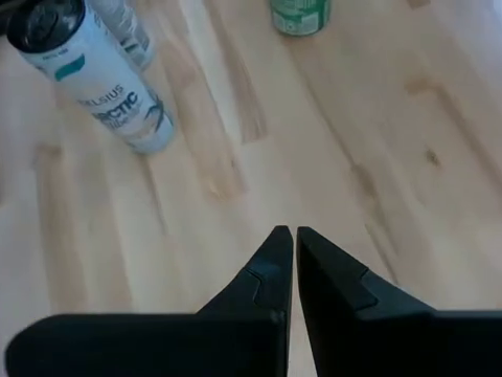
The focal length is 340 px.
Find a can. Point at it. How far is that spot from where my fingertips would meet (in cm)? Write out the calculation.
Where the fingertips would meet: pixel (300, 243), depth: about 10.9 cm
Can: pixel (62, 38), depth: about 21.4 cm
Ahead = object depth - fingertip depth = 21.4 - 10.9 = 10.5 cm
Right of the fingertips: about -14.1 cm
Down from the fingertips: about -11.2 cm
Straight-line distance = sqrt(ahead^2 + right^2 + down^2) = sqrt(10.5^2 + (-14.1)^2 + (-11.2)^2) = 20.8 cm
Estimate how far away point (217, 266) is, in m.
0.31
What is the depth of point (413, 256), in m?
0.29
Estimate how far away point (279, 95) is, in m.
0.36
